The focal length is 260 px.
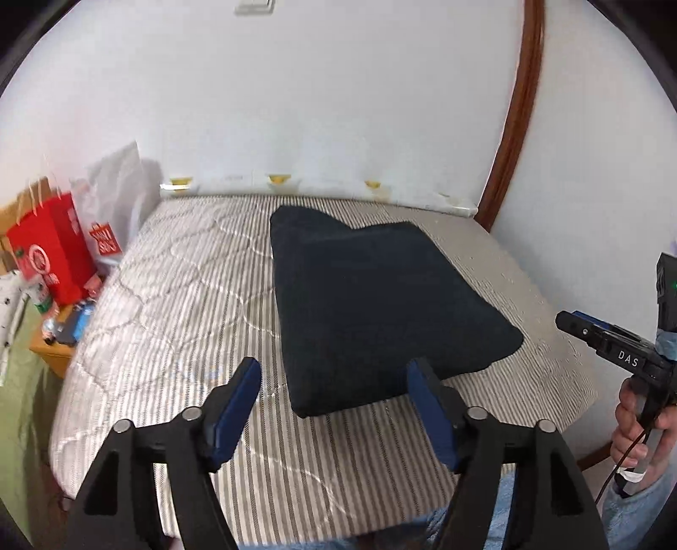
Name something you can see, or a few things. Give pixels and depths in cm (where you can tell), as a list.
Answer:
- white bag (114, 191)
- striped mattress (178, 305): 29.7 cm
- dark folded garment (372, 305): 27.8 cm
- red paper bag (51, 250)
- white wall (339, 106): 50.5 cm

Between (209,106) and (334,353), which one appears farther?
(209,106)

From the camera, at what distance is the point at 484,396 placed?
26.9 cm

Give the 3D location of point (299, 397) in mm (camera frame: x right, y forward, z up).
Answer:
(-30, 208, -91)

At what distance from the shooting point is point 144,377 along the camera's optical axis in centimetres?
21.3

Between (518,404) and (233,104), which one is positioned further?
(233,104)

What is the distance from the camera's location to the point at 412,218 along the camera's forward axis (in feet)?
2.006

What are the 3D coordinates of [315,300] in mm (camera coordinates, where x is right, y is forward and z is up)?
(-21, 275, -10)

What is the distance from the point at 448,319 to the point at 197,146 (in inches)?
24.99

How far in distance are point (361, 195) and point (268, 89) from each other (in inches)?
13.93

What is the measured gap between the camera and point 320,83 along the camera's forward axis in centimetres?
45.6

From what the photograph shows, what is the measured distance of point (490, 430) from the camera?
0.204 feet

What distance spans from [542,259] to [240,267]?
0.775 metres

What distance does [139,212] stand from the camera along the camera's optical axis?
475mm

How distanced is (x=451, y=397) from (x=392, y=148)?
2.208ft

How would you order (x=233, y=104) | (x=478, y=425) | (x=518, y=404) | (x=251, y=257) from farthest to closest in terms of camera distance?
(x=233, y=104)
(x=251, y=257)
(x=518, y=404)
(x=478, y=425)

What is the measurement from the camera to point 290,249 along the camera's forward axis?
34.4cm

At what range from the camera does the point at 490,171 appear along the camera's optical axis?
683 millimetres
